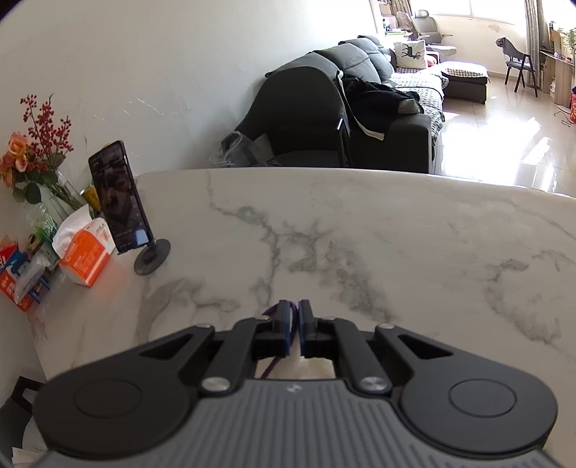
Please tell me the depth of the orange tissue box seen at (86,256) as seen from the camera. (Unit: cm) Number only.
41.0
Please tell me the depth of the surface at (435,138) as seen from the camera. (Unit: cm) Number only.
113.4
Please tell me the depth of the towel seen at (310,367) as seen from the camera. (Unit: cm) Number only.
21.2
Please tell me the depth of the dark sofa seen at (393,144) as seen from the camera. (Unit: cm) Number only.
99.8
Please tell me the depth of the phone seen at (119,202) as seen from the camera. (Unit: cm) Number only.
33.9
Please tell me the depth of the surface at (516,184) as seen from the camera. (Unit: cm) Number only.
126.7
